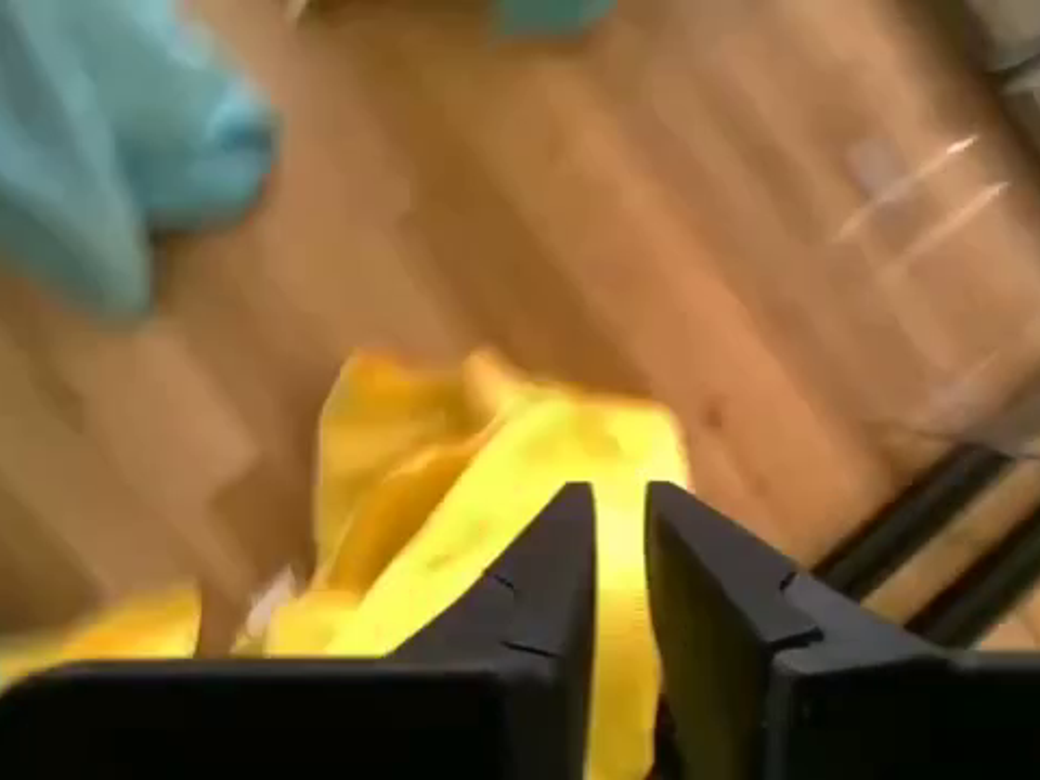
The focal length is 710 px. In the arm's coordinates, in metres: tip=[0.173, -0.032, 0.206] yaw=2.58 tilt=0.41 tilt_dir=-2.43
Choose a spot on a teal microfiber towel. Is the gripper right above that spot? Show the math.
Teal microfiber towel: pixel (63, 128)
Where the gripper would land: (524, 446)
Error right in the image ≈ -0.179 m
Error up in the image ≈ 0.123 m
Image right, in the arm's axes = (cos(yaw), sin(yaw)) = (cos(2.58), sin(2.58)) = (-0.846, 0.533)
Image up, in the arm's axes = (-sin(yaw), cos(yaw)) = (-0.533, -0.846)
Move = error right × image right + error up × image up = -0.179 × (-0.846, 0.533) + 0.123 × (-0.533, -0.846) = (0.086, -0.199) m
New position = tip + move = (0.173, -0.032) + (0.086, -0.199) = (0.259, -0.231) m
Length of the move = √(0.086² + (-0.199)²) = 0.217 m
Lined up (within 0.02 m)? 0.217 ≥ 0.02, so no
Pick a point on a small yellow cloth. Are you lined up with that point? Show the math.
Small yellow cloth: pixel (397, 464)
Where the gripper would land: (524, 446)
Error right in the image ≈ -0.056 m
Error up in the image ≈ -0.006 m
Image right, in the arm's axes = (cos(yaw), sin(yaw)) = (cos(2.58), sin(2.58)) = (-0.846, 0.533)
Image up, in the arm's axes = (-sin(yaw), cos(yaw)) = (-0.533, -0.846)
Move = error right × image right + error up × image up = -0.056 × (-0.846, 0.533) + (-0.006) × (-0.533, -0.846) = (0.051, -0.025) m
New position = tip + move = (0.173, -0.032) + (0.051, -0.025) = (0.224, -0.057) m
Length of the move = √(0.051² + (-0.025)²) = 0.057 m
Lined up (within 0.02 m)? 0.057 ≥ 0.02, so no
